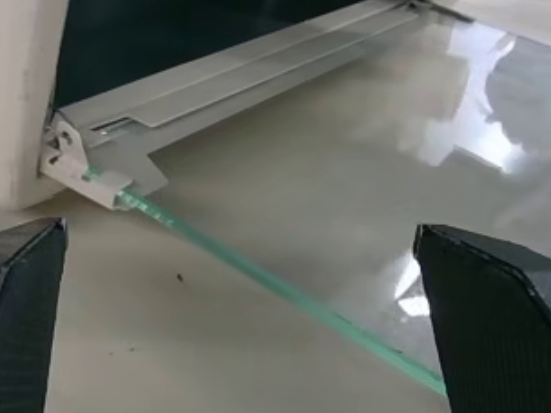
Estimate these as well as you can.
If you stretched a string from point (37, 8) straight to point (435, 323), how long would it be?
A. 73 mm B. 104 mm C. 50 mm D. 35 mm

B

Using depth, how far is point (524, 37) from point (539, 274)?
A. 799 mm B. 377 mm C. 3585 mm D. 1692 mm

B

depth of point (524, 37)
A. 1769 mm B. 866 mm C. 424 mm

C

